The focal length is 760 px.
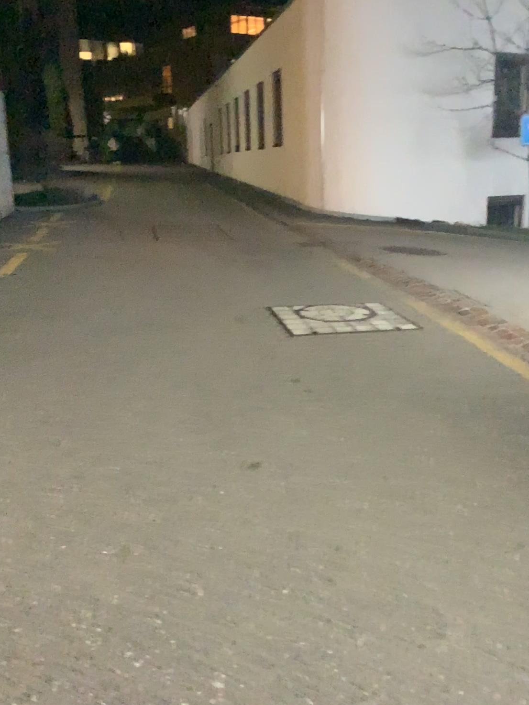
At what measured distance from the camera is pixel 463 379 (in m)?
4.68

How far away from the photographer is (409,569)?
8.77 feet

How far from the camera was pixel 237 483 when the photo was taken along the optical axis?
11.0ft

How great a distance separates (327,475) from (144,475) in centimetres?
81

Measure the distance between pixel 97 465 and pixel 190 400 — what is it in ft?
3.01

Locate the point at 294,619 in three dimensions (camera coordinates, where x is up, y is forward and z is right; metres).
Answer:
(-0.84, 2.41, 0.10)

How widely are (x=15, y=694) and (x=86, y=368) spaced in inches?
113

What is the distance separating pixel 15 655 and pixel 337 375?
285cm

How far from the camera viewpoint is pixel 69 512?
3.09 metres

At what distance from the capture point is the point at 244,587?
2.58 metres

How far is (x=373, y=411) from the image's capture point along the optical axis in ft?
13.7

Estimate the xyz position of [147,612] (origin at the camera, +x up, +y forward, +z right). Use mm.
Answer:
(-823, 2450, -368)

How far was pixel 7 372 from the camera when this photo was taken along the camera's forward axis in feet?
15.6

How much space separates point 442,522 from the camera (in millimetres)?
2995

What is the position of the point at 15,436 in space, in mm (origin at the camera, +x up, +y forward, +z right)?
(-418, 3842, -1239)

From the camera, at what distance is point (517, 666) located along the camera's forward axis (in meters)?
2.19
